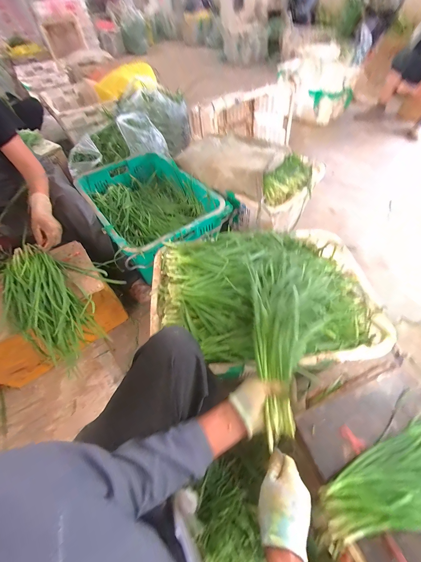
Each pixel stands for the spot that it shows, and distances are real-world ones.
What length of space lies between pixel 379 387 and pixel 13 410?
125.6 cm

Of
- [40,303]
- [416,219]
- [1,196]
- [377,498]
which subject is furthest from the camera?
[416,219]

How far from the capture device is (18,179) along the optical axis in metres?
0.85

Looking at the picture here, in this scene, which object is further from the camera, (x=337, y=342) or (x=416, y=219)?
(x=416, y=219)

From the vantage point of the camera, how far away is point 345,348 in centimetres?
60.6

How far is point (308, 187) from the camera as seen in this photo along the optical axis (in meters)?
1.04

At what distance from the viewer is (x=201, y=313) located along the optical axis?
2.068 ft

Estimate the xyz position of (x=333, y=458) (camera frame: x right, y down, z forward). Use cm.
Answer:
(29.3, 42.4, 53.7)

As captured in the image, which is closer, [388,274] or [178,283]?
[178,283]

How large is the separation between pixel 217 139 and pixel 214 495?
156.5 centimetres

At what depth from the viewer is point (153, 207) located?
1092 mm

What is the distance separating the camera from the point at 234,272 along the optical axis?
0.70 metres

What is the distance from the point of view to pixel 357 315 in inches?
26.35

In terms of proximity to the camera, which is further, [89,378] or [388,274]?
[388,274]

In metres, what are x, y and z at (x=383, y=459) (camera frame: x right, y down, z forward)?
(0.406, 0.416, 0.525)

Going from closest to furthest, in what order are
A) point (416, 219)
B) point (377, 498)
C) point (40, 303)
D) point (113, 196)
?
point (377, 498)
point (40, 303)
point (113, 196)
point (416, 219)

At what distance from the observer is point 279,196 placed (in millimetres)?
965

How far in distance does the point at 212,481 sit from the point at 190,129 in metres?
2.14

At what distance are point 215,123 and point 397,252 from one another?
1342 mm

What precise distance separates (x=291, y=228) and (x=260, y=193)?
0.33 metres

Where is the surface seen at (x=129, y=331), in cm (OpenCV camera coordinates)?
(-36.5, 22.8, 100.9)

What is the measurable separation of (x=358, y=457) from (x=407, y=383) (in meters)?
0.25

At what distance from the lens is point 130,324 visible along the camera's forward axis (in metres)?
1.02
